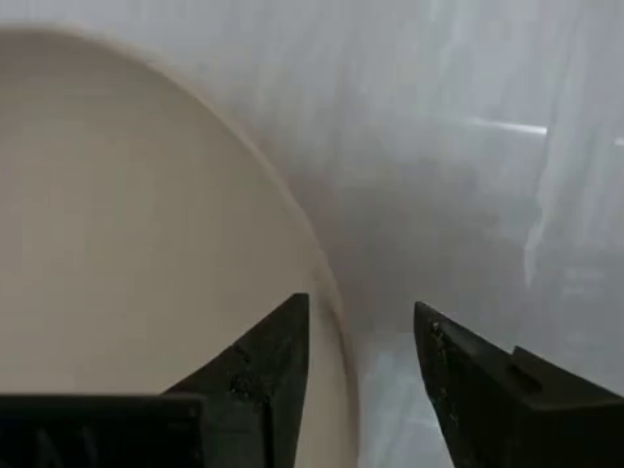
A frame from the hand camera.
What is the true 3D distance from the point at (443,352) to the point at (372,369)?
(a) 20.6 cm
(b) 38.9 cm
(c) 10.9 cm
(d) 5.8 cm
d
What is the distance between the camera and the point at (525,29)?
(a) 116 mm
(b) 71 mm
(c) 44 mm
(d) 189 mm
a
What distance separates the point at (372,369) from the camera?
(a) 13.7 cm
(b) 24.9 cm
a
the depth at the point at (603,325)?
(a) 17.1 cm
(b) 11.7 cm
b
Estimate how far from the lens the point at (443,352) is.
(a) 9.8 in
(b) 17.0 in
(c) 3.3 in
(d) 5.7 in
c
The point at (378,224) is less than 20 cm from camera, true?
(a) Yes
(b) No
a
